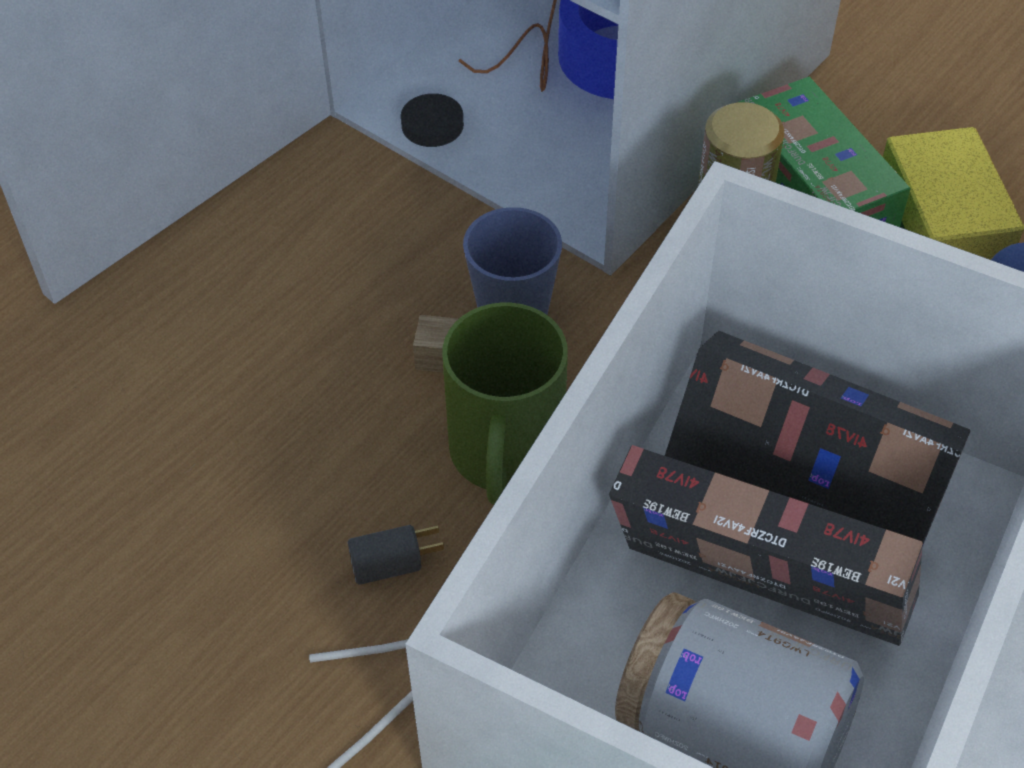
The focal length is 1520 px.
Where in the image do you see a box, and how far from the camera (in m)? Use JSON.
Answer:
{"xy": [814, 437], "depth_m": 0.939}

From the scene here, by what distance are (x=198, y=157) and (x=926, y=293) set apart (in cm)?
54.0

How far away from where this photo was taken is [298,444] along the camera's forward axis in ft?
3.385

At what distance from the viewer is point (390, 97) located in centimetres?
122.9

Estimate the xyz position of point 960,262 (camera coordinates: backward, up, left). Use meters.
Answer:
(-0.899, 0.072, -0.265)

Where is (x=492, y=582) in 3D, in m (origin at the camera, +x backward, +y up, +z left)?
(-0.808, -0.105, 0.010)

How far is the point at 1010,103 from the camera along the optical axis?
4.033 feet

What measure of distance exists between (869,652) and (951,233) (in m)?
0.329

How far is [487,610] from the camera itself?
821mm

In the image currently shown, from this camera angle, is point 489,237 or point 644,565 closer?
point 644,565

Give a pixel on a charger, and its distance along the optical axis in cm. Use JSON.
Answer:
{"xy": [389, 553], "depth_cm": 94.4}

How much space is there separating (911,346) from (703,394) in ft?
0.450

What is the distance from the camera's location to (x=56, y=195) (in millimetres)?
1045

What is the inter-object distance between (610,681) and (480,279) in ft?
0.932

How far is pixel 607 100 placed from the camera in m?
1.225

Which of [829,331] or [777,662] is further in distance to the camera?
[829,331]

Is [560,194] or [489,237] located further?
[560,194]

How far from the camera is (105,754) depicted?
0.898 metres

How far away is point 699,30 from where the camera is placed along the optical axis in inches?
40.42
